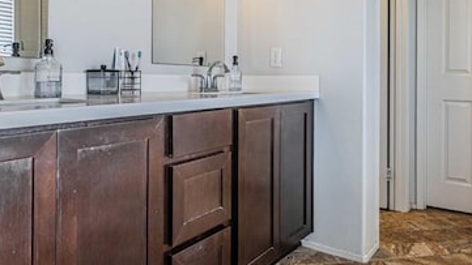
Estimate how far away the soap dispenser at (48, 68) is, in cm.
152.8
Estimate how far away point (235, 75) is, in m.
2.479
